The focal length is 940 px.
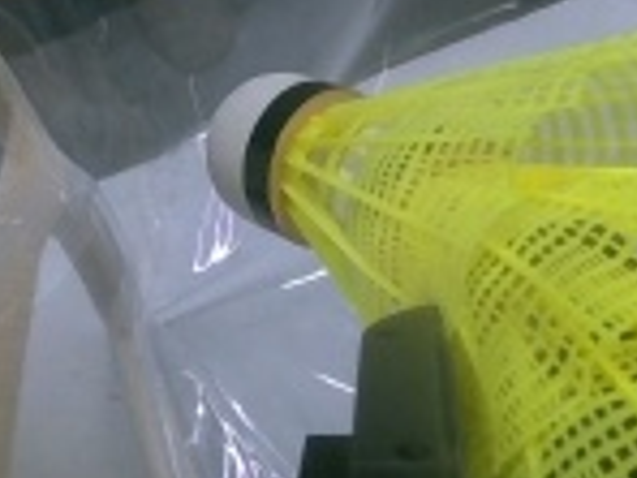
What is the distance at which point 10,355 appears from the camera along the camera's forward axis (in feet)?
0.50

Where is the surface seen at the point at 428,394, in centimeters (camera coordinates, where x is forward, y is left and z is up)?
(8.6, -1.0, -1.4)

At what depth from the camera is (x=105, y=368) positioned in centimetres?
29.8

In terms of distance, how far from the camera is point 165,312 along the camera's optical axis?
1.009 ft

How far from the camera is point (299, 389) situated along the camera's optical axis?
11.16 inches

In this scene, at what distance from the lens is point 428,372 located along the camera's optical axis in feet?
0.29

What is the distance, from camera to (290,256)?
1.037 ft

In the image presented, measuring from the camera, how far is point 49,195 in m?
0.16

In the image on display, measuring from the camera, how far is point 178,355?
29.6 cm

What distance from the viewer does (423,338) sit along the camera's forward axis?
0.10 m

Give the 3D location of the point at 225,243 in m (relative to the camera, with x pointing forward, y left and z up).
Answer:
(0.323, 0.030, -0.002)
